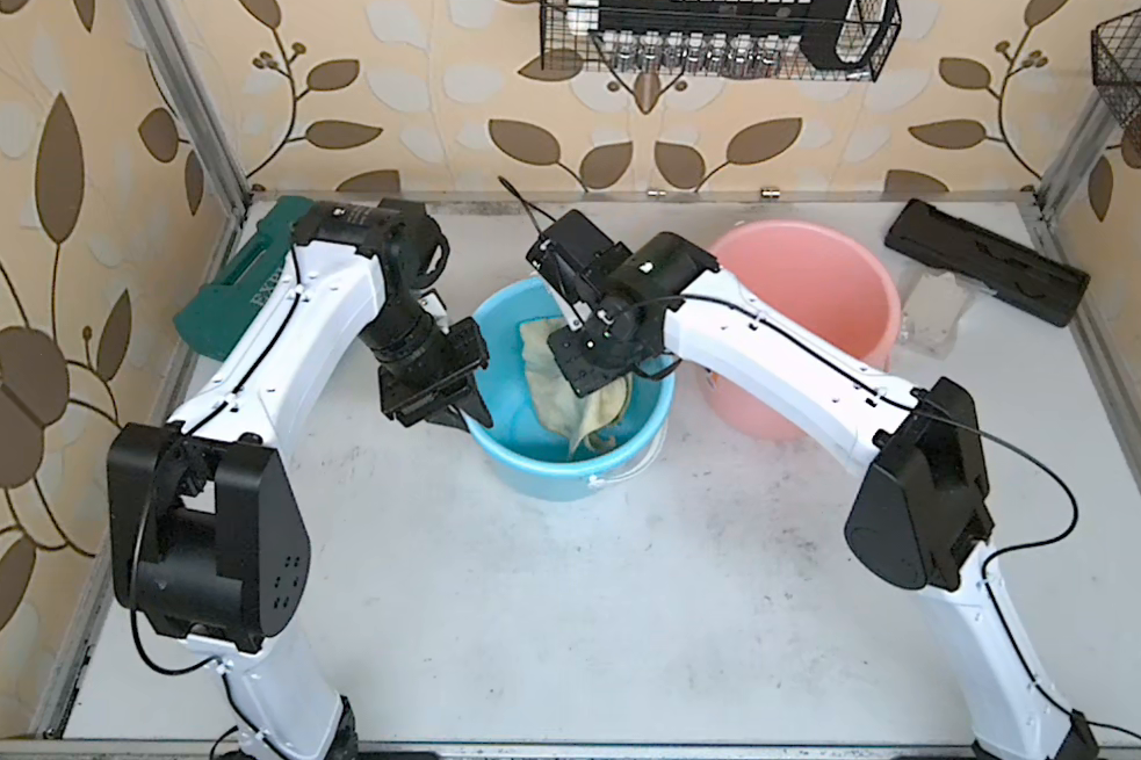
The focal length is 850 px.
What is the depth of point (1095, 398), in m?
1.026
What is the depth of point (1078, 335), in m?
1.092
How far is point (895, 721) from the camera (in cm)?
80.1
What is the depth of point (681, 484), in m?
0.949
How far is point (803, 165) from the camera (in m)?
1.221
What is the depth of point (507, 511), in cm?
93.4
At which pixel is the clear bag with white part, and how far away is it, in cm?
(930, 325), 103.9 cm
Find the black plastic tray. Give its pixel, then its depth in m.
(1048, 289), 1.093 m
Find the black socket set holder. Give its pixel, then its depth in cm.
(840, 9), 84.7 cm
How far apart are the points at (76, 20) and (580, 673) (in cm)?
85.5
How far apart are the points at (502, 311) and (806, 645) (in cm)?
44.6
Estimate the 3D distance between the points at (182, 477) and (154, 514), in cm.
4.0
